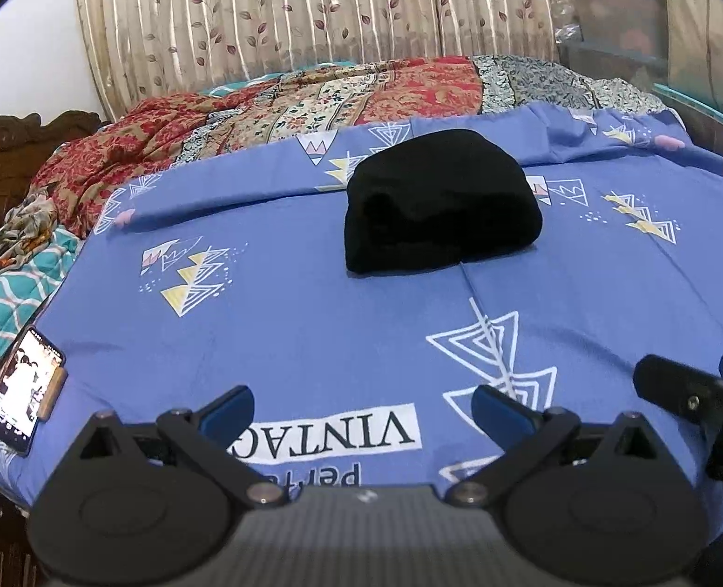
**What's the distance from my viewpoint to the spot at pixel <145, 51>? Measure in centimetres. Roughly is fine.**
The spot at pixel <145, 51> sits about 97 cm away.

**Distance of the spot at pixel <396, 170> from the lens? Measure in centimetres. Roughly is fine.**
About 39 cm.

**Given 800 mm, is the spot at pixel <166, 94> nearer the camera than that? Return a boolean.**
False

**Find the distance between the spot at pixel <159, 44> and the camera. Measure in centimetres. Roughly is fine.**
97 cm from the camera.

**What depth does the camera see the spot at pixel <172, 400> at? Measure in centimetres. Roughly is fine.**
The camera is 26 cm from the spot at pixel <172, 400>.

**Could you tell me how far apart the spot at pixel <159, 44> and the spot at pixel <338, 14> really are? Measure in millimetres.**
Approximately 739 mm.

